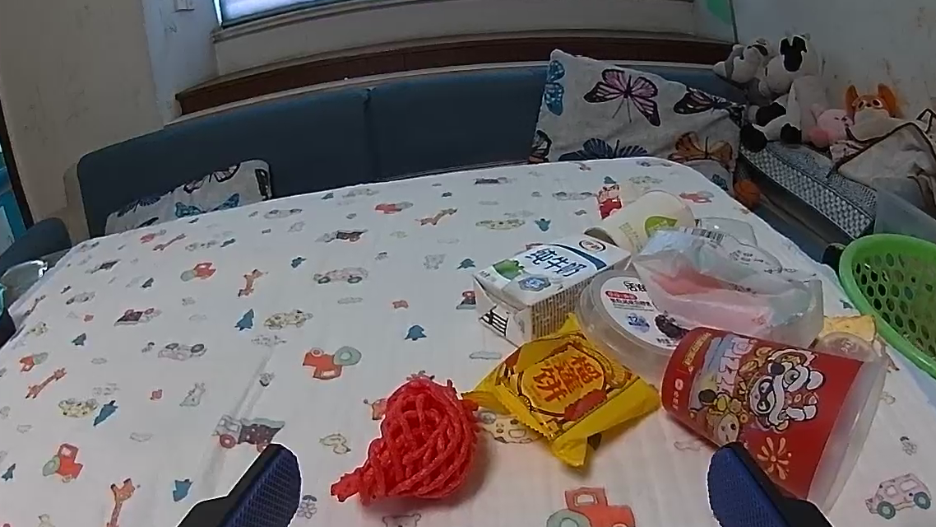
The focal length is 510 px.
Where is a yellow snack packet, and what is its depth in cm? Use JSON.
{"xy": [567, 390], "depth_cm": 26.9}
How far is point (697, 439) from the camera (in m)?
0.28
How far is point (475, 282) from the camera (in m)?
0.37
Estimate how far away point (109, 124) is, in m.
1.27
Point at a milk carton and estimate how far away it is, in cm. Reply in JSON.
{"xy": [525, 293], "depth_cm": 33.4}
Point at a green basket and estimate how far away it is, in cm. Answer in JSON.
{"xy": [919, 297], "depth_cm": 46.5}
